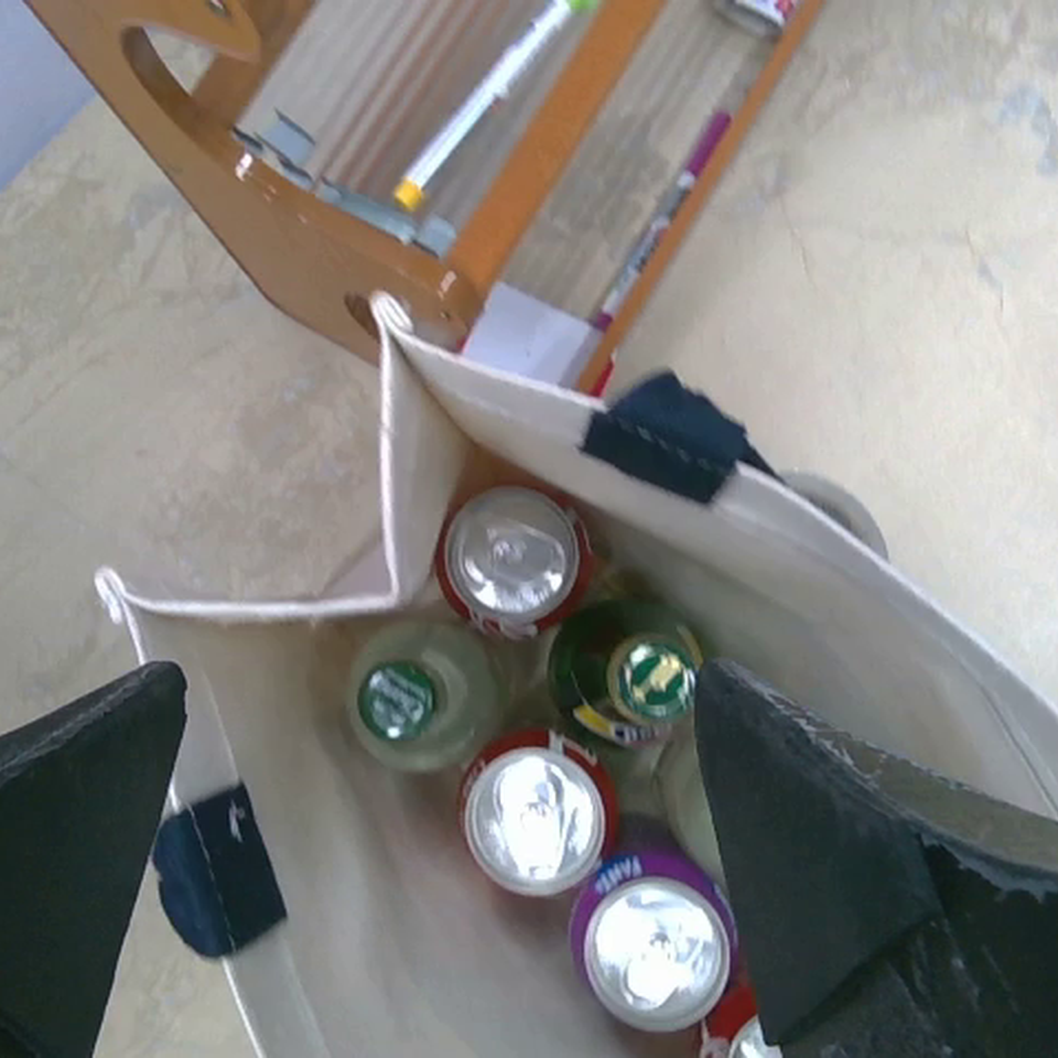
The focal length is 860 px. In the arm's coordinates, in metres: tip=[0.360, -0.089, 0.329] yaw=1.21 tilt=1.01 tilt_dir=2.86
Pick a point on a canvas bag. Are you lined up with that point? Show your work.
Canvas bag: at (397, 957)
Where the gripper would land if lowered vertically: (525, 685)
Error right in the picture ≈ -0.036 m
Error up in the picture ≈ -0.087 m
Picture right, in the arm's axes = (cos(yaw), sin(yaw)) = (cos(1.21), sin(1.21)) = (0.353, 0.936)
Picture up, in the arm's axes = (-sin(yaw), cos(yaw)) = (-0.936, 0.353)
Move = error right · picture right + error up · picture up = -0.036 · (0.353, 0.936) + (-0.087) · (-0.936, 0.353) = (0.069, -0.064) m
Goal = tip + move = (0.360, -0.089) + (0.069, -0.064) = (0.429, -0.153) m
Distance to move = √(0.069² + (-0.064)²) = 0.094 m
Lined up (within 0.02 m)? 0.094 ≥ 0.02, so no
